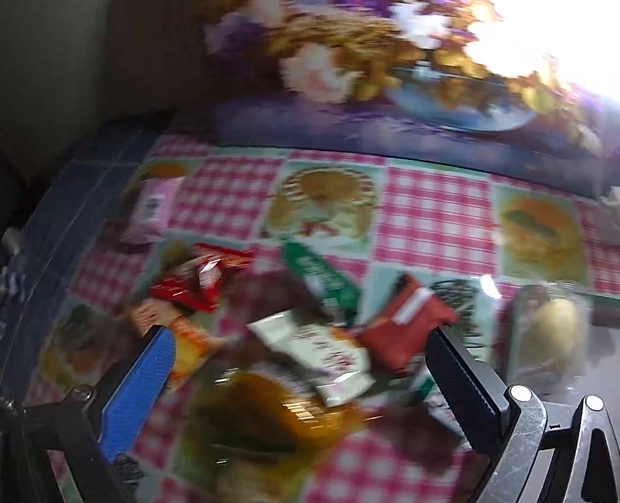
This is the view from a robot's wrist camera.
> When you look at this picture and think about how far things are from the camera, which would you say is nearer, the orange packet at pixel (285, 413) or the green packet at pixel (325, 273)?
The orange packet sits closer.
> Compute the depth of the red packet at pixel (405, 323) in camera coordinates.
It's 22.1 cm away.
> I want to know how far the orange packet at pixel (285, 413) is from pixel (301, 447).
approx 3.2 cm
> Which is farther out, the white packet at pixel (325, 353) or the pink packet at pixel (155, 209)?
The pink packet, I'd say.
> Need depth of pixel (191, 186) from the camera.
About 38.0 cm.
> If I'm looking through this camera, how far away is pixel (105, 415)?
The depth is 5.6 cm.
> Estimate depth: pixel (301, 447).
The depth is 18.8 cm.
